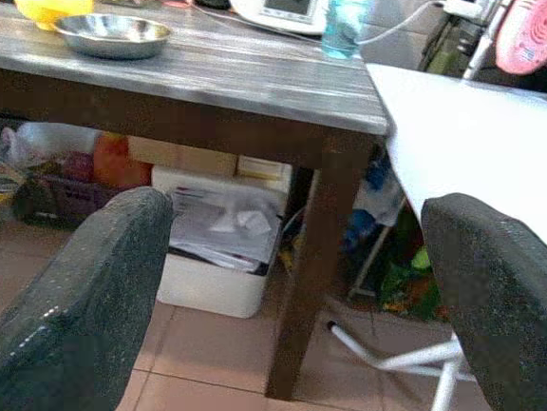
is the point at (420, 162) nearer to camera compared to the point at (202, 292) Yes
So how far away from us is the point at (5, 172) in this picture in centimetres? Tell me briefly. That's 104.3 centimetres.
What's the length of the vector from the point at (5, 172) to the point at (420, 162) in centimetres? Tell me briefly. It's about 109.1 centimetres.
